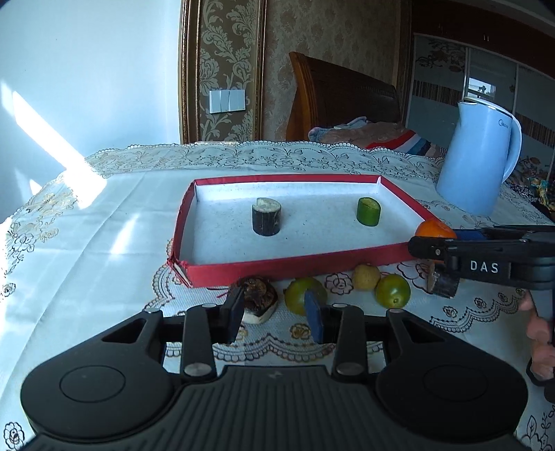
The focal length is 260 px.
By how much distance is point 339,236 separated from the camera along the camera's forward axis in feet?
1.022

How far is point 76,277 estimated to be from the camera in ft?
0.711

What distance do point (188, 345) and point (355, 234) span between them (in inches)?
11.00

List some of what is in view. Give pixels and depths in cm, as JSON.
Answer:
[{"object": "bed headboard", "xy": [343, 101], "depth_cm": 142.3}, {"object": "dark cylinder", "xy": [266, 220], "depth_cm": 29.3}, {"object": "green cylinder", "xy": [368, 211], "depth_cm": 32.4}, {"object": "light blue kettle", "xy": [477, 160], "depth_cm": 37.6}, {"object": "red-walled tray", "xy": [295, 265], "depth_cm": 22.8}, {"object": "yellow fruit", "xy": [366, 276], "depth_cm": 22.5}]

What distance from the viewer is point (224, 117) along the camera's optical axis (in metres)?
0.940

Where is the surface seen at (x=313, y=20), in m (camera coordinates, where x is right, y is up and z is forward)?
(0.223, 1.185, 1.096)

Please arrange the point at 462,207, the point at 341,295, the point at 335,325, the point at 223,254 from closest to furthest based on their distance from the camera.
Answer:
the point at 335,325 → the point at 341,295 → the point at 223,254 → the point at 462,207

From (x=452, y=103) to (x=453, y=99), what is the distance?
64 mm

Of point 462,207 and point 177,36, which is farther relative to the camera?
point 177,36

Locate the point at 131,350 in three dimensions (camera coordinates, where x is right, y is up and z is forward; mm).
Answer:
(-42, -35, 62)

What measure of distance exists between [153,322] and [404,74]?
3.335m

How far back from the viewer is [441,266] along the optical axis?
219mm

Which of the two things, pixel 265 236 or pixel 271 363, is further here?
pixel 265 236

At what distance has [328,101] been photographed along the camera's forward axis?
50.61 inches

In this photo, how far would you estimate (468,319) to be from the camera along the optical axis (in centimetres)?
19.9

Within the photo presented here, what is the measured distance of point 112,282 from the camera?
22.0 centimetres

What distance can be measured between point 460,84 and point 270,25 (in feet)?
9.982

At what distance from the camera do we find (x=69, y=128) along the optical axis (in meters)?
0.575
